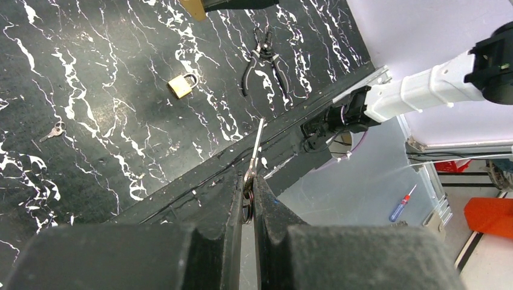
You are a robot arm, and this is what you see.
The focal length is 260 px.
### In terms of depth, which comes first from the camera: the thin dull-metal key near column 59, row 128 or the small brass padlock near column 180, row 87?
thin dull-metal key

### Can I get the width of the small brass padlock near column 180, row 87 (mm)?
37

